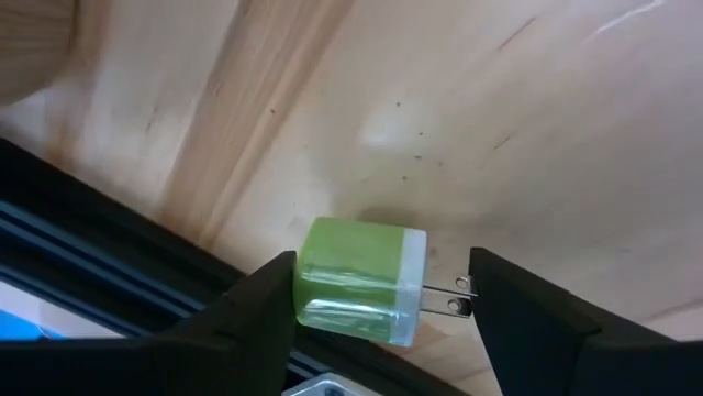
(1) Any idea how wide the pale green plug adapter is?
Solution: ~33 mm
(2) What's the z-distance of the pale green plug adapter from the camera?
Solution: ~90 mm
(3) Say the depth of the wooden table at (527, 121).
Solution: ~87 mm
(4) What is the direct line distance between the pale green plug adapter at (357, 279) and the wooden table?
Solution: ~58 mm
